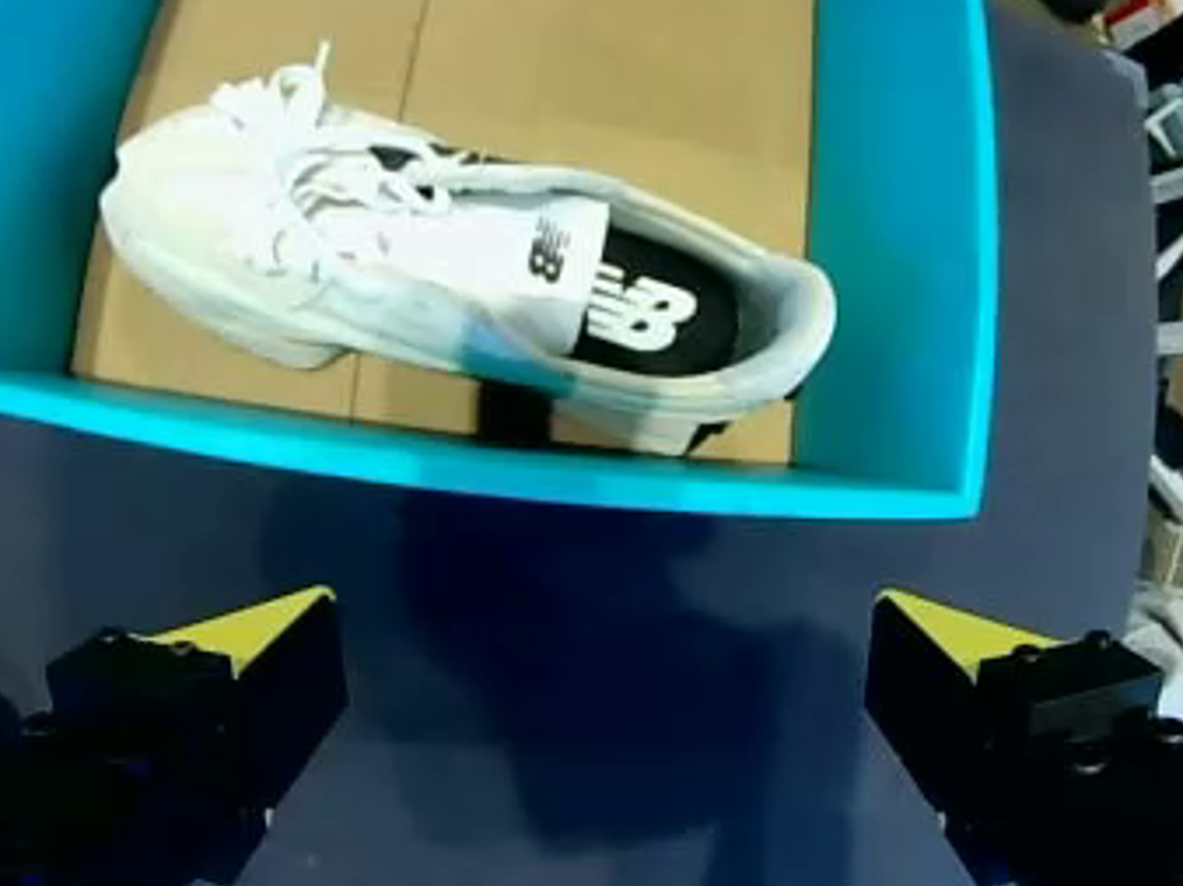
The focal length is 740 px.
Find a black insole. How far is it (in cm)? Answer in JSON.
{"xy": [666, 313], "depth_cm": 29.8}
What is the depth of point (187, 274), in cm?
24.0
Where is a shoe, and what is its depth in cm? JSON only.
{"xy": [299, 225], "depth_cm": 22.8}
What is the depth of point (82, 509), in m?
0.28
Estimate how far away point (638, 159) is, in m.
0.35
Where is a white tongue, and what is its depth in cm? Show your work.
Location: (516, 253)
Edge pixels: (385, 222), (594, 282)
Span in pixels = √((594 − 385)² + (282 − 222)²) = 217 px
True span ≈ 7.2 cm
Distance from the camera = focal length × true span / span in pixels = 740 × 7.2 / 217 = 24.6 cm
